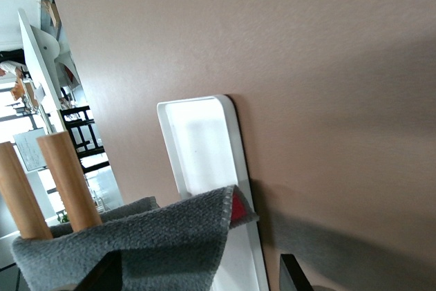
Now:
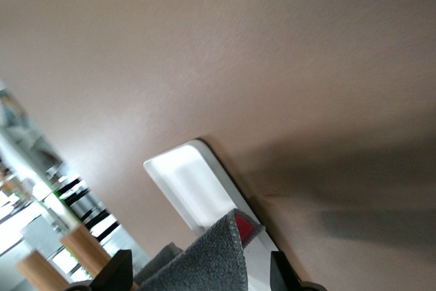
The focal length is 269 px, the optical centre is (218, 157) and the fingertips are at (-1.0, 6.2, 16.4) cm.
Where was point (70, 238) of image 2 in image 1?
[48, 140]
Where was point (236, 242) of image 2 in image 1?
[224, 219]
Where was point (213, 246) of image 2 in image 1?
[199, 214]
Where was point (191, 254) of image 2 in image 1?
[171, 212]
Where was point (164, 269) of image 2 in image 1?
[136, 217]
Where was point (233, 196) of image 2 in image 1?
[238, 172]
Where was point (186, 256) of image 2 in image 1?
[165, 212]
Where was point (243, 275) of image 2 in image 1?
[217, 257]
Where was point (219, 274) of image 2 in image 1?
[193, 245]
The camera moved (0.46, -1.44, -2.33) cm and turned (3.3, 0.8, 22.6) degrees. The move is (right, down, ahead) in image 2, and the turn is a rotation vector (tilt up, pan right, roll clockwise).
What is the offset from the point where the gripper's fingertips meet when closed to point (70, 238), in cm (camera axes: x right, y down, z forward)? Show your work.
Same point in image 1: (48, 140)
Lens distortion: small
With the camera's turn undone = (48, 140) rotated by (-3.3, -0.8, -22.6) degrees = (52, 223)
Shift in x = 52 − 70 = -18 px
Pixels from centre = 52 − 218 = -166 px
Depth = (focal length × move right − pixels from centre × move ahead) ÷ shift = (269 × 0.46 − (-166) × (-2.33)) ÷ (-18) = (123.74 − 386.78) ÷ (-18) = -263.04 ÷ (-18) = 14.6 cm
Right of the camera = (x − centre x) × depth ÷ focal length = (70 − 218) × 14.6 ÷ 269 = -8.0 cm
Down from the camera = (y − centre y) × depth ÷ focal length = (238 − 157) × 14.6 ÷ 269 = 4.4 cm
Offset = (right, down, depth) − fingertips = (-8.0, 4.4, 14.6) − (-1.0, 6.2, 16.4) = (-7.0, -1.8, -1.8) cm
Between the fingers? no
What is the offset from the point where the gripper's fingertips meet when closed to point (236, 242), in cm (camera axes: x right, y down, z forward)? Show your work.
Same point in image 1: (224, 219)
Lens distortion: small
With the camera's turn undone = (224, 219) rotated by (-3.3, -0.8, -22.6) degrees = (247, 229)
Shift in y = 229 − 242 = -13 px
Pixels from centre = 229 − 157 = 72 px
Depth = (focal length × move down − pixels from centre × move ahead) ÷ shift = (269 × (-1.44) − 72 × (-2.33)) ÷ (-13) = (-387.36 − (-167.76)) ÷ (-13) = -219.6 ÷ (-13) = 16.9 cm
Right of the camera = (x − centre x) × depth ÷ focal length = (236 − 218) × 16.9 ÷ 269 = 1.1 cm
Down from the camera = (y − centre y) × depth ÷ focal length = (242 − 157) × 16.9 ÷ 269 = 5.3 cm
Offset = (right, down, depth) − fingertips = (1.1, 5.3, 16.9) − (-1.0, 6.2, 16.4) = (2.1, -0.9, 0.5) cm
Between the fingers? maybe
